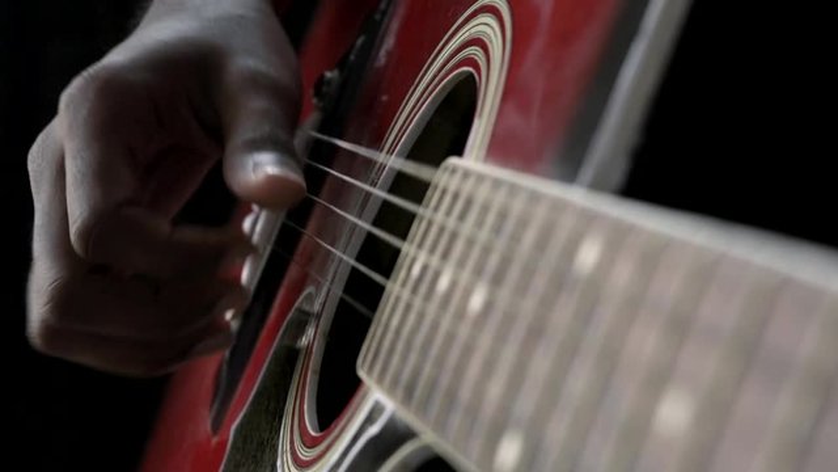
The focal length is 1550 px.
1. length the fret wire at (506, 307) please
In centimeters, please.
It measures roughly 5.2 cm.
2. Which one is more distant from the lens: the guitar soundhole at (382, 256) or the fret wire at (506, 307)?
The farther one is the guitar soundhole.
